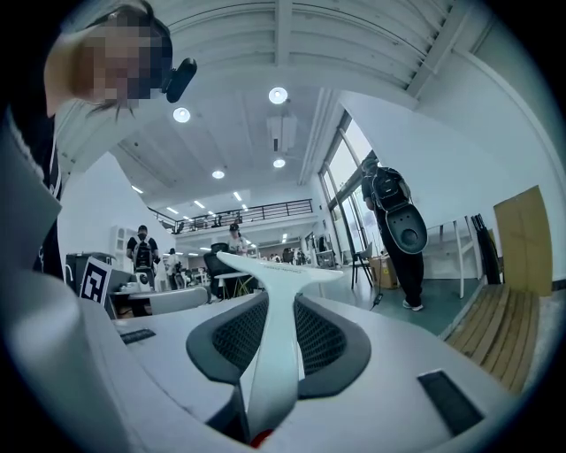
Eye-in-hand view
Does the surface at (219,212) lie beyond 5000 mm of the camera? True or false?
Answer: true
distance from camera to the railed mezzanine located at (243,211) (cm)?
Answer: 678.3 cm
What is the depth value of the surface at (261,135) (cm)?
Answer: 460.8 cm
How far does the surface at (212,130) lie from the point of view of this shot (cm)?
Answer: 395.6 cm
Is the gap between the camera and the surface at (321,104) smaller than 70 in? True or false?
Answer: false
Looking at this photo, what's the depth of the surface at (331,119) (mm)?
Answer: 3376 mm
